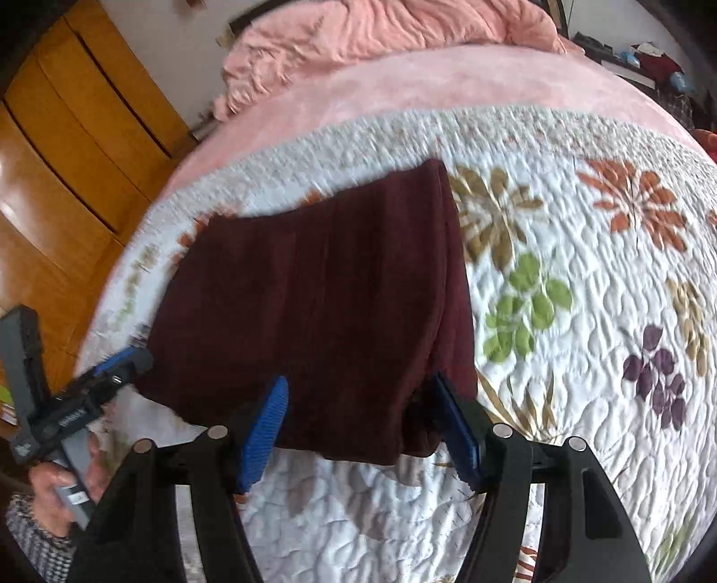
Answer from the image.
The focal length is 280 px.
- Please report the distance between the lens and the surface at (515, 98). Measure in millimetres.
= 316
- How far would I have to move to get from the surface at (427, 140) to the surface at (547, 286) in a straight line in millimetres?
= 247
- Depth reading at the pants near (323, 305) in millimetres?
= 168
- Between the pants near (323, 305) and the surface at (581, 372), how far is it in millimetres?
= 180
